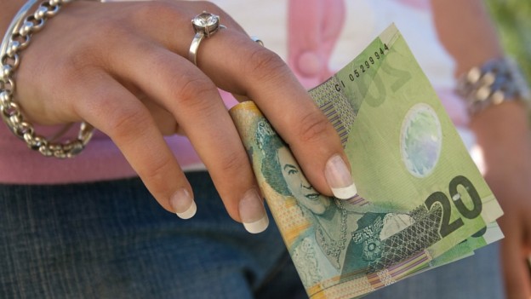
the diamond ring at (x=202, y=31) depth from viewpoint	30.1 centimetres
